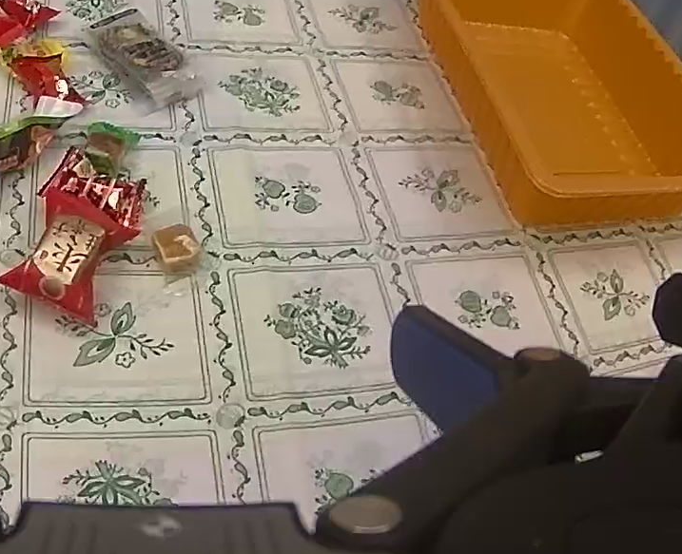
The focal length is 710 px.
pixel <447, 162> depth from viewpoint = 458 mm
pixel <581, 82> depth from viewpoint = 566 mm
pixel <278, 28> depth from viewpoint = 493 mm
